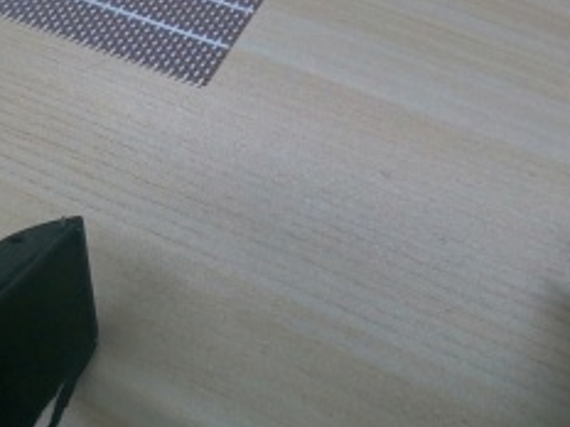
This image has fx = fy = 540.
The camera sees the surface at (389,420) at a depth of 90 mm.
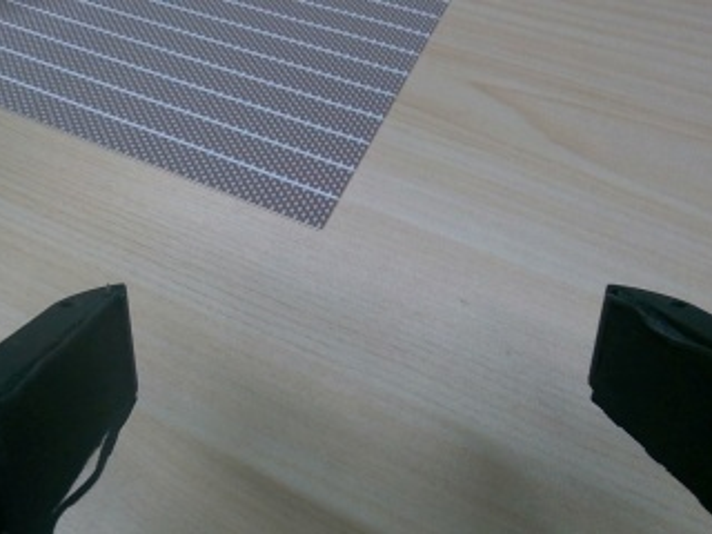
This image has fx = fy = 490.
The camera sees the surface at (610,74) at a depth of 188 mm.
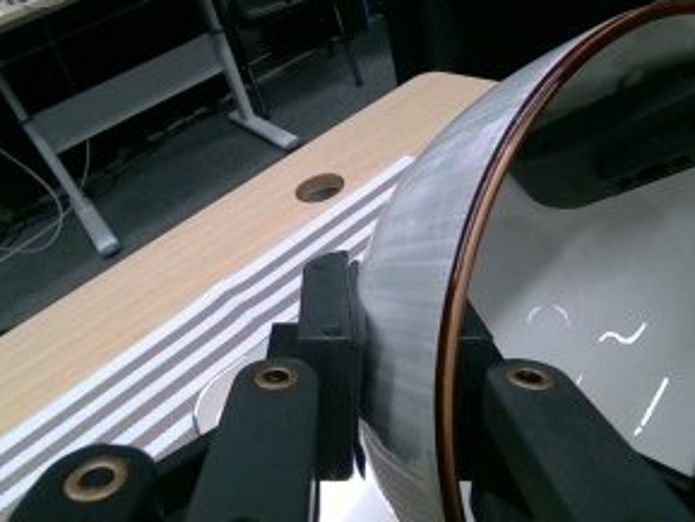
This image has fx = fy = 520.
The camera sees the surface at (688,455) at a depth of 132 mm.
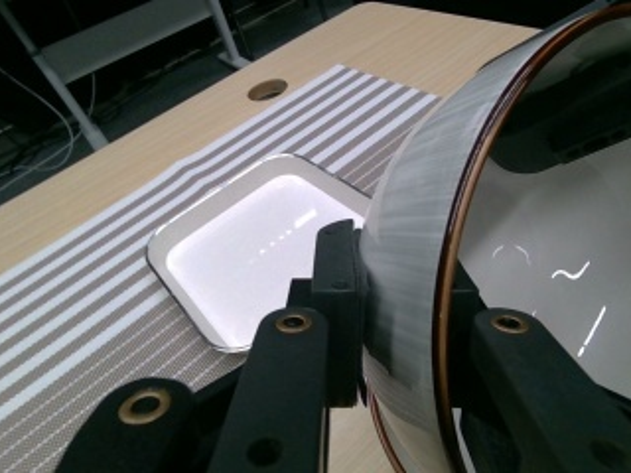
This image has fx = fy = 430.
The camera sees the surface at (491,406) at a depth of 65 mm.
